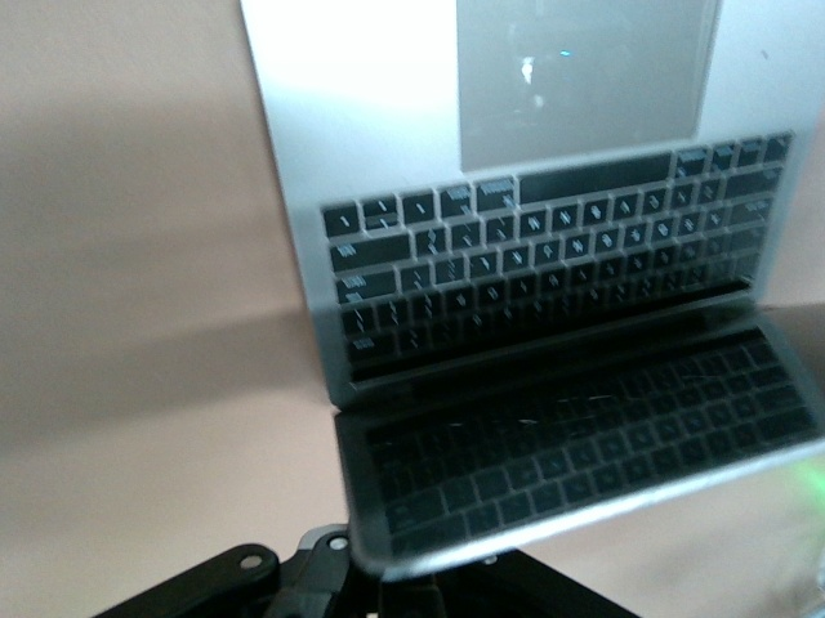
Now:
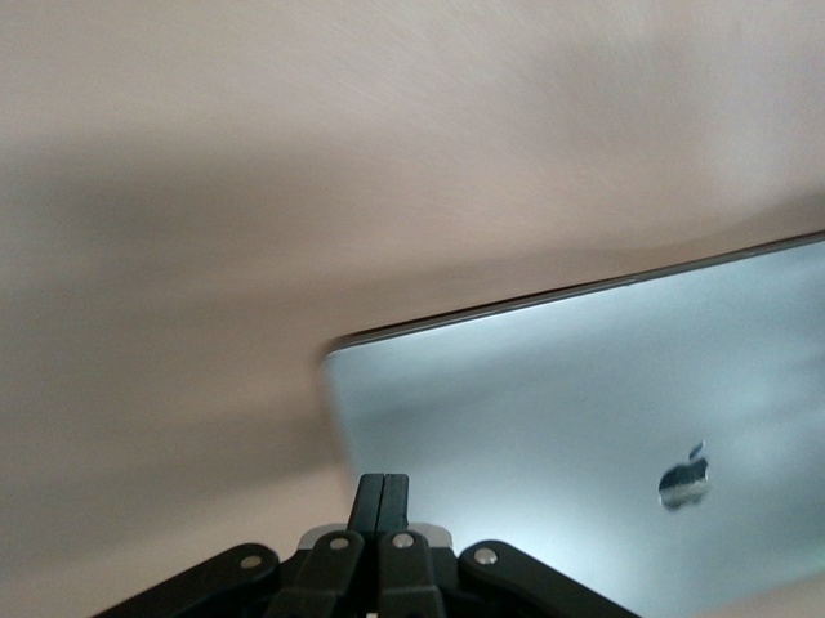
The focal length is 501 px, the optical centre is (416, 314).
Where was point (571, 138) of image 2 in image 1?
out of view
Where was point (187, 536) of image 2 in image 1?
[116, 191]
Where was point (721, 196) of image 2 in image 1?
out of view
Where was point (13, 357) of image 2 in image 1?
out of view
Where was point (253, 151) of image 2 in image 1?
out of view
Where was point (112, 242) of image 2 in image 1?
out of view
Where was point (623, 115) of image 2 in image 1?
out of view
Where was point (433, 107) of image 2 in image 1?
out of view
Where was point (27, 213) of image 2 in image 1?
out of view
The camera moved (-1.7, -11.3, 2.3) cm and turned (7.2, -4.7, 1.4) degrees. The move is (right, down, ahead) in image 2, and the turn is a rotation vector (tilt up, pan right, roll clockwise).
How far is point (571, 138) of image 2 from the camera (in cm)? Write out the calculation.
Match in image 1: out of view, so can't triangulate
Depth ≈ 17.7 cm
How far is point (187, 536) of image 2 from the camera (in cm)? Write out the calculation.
Match in image 1: (116, 191)
Lens distortion: small
Without the rotation = (116, 191) rotated by (-7.2, 4.7, -1.4) degrees = (173, 266)
Shift in y = 266 - 536 = -270 px
Pixels from centre = 266 - 314 = -48 px
Depth = (focal length × move down - pixels from centre × move ahead) / shift = (501 × (-11.3) - (-48) × 2.3) / (-270) = (-5661.3 - (-110.4)) / (-270) = -5550.9 / (-270) = 20.6 cm
